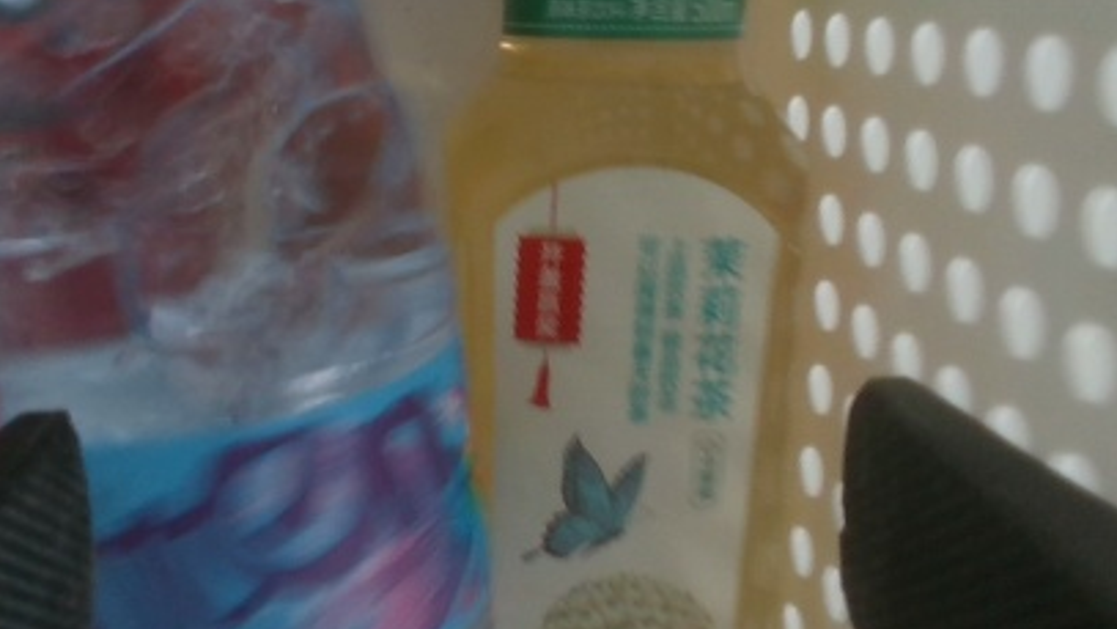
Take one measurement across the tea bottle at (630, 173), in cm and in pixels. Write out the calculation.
Actual size ≈ 5.4 cm
Opposite edges: (448, 173), (800, 173)
Apparent size = 800 − 448 = 352 px
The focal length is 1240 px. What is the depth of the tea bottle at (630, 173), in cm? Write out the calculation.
Distance from the camera = focal length × actual size / apparent size = 1240 × 5.4 / 352 = 19.0 cm
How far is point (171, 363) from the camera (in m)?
0.178
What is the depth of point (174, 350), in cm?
17.9
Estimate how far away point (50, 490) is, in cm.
10.9
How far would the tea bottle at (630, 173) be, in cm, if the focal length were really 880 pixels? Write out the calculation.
Distance from the camera = focal length × actual size / apparent size = 880 × 5.4 / 352 = 13.5 cm
